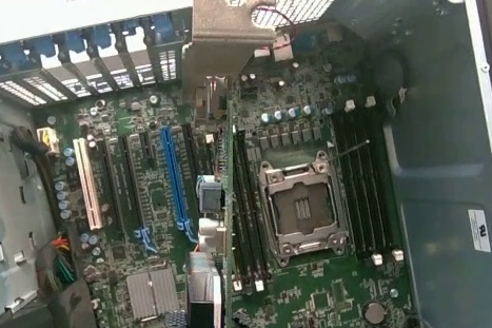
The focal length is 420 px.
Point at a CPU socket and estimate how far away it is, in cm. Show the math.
Pixel: (304, 215)
Edge pixels: (294, 166), (311, 251)
Apparent size = sqrt((311 - 294)^2 + (251 - 166)^2) = 87 px
Actual size ≈ 8.3 cm
Distance from the camera = focal length * actual size / apparent size = 420 * 8.3 / 87 = 40.1 cm
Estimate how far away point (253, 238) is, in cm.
39.8
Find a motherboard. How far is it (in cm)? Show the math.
Pixel: (311, 255)
Edge pixels: (74, 253), (389, 174)
Apparent size = sqrt((389 - 74)^2 + (253 - 174)^2) = 325 px
Actual size ≈ 31.1 cm
Distance from the camera = focal length * actual size / apparent size = 420 * 31.1 / 325 = 40.2 cm
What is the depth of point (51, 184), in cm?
39.4
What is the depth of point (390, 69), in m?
0.361
